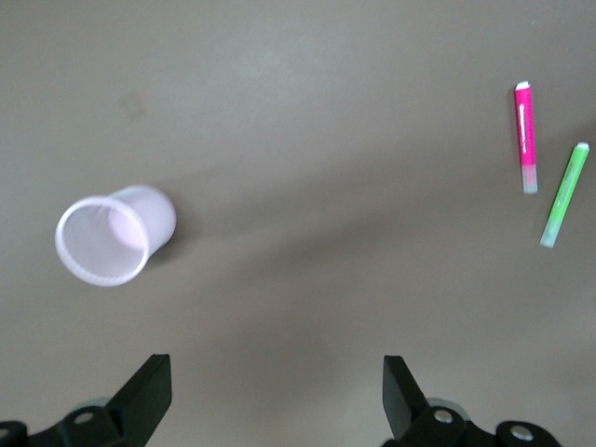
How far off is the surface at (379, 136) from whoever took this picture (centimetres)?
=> 43.0
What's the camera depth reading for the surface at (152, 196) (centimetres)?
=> 41.9
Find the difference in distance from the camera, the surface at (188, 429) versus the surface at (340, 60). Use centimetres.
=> 13.4
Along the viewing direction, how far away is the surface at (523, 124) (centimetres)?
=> 42.5
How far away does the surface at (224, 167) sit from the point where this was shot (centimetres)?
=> 43.5
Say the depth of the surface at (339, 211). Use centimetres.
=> 45.4
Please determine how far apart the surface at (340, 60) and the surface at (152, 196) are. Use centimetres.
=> 26.7
